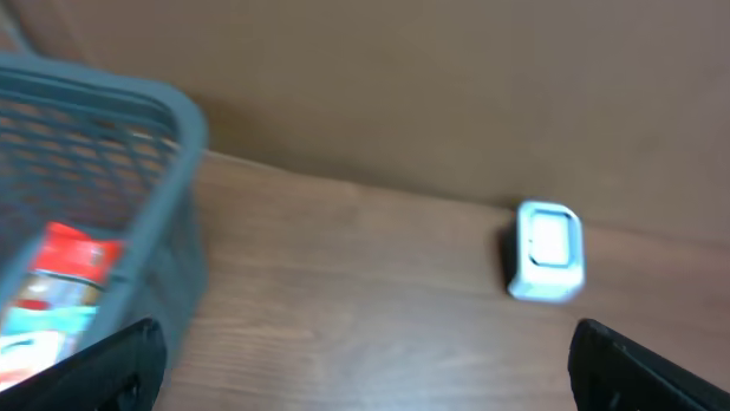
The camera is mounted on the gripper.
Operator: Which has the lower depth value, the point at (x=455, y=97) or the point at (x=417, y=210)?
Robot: the point at (x=455, y=97)
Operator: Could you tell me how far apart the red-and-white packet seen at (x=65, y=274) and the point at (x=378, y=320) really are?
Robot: 38.3 centimeters
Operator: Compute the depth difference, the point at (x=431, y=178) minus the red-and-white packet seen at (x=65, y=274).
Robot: 20.2 centimeters
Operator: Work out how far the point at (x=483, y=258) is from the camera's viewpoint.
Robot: 60.7 centimeters
